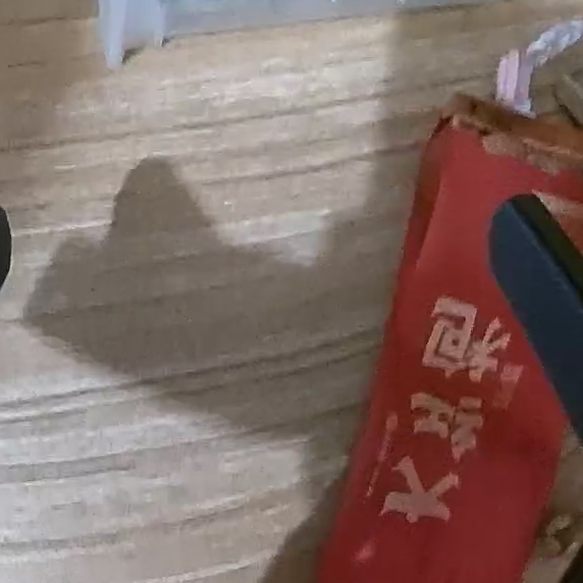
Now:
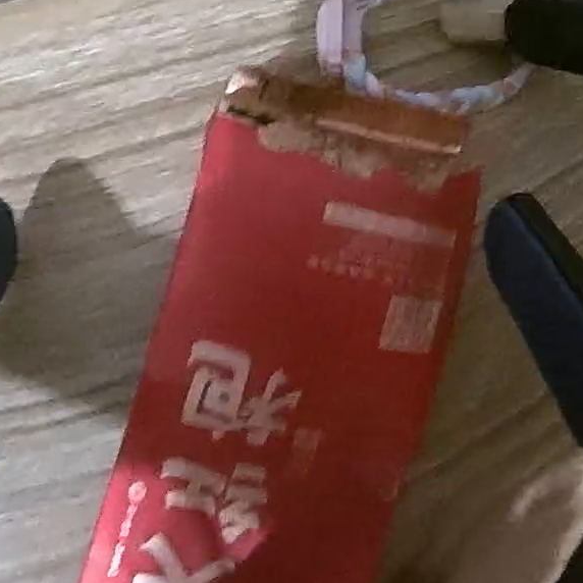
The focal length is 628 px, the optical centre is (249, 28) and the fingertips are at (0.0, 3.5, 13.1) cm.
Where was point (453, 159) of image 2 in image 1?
out of view
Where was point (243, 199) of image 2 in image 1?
[471, 188]
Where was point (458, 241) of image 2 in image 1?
out of view
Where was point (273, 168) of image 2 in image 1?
[492, 167]
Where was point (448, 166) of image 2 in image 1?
out of view
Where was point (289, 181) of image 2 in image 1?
[502, 177]
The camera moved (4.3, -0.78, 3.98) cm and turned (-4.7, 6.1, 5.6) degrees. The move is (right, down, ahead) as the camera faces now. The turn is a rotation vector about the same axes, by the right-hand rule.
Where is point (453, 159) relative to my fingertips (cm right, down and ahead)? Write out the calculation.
Same point in image 1: out of view, so can't triangulate
Estimated depth ≈ 11.6 cm
Right of the camera ≈ 4.0 cm
Down from the camera ≈ 2.5 cm
From the fingertips = (right, down, depth) - fingertips = (4.0, 2.5, 11.6) - (0.0, 3.5, 13.1) = (4.0, -1.0, -1.5) cm
Between the fingers? maybe
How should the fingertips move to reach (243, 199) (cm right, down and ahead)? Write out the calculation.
Same point in image 1: (471, 188)
Lens distortion: too large to triangulate
Estimated depth ≈ 11.2 cm
Right of the camera = (x - centre x) * depth / focal length = (243 - 249) * 11.2 / 628 = -0.1 cm
Down from the camera = (y - centre y) * depth / focal length = (199 - 28) * 11.2 / 628 = 3.0 cm
From the fingertips = (right, down, depth) - fingertips = (-0.1, 3.0, 11.2) - (0.0, 3.5, 13.1) = (-0.1, -0.5, -1.9) cm
Between the fingers? yes
